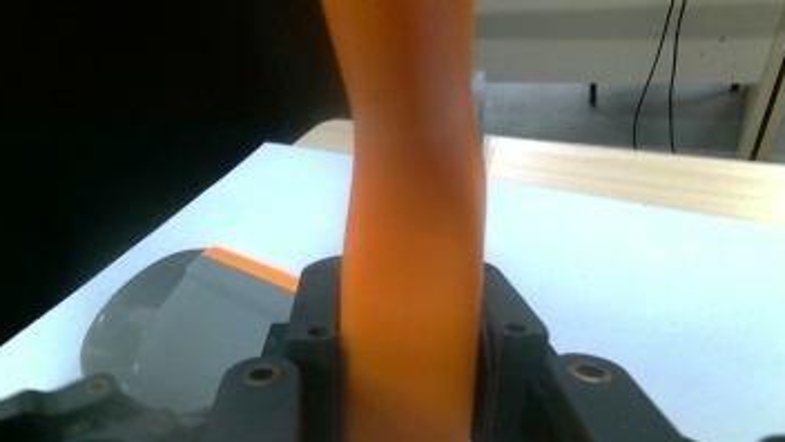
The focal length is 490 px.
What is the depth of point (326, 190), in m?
0.455
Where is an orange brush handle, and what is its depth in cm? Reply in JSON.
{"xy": [402, 39], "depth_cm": 6.5}
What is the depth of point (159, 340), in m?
0.356
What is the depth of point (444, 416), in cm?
8.1
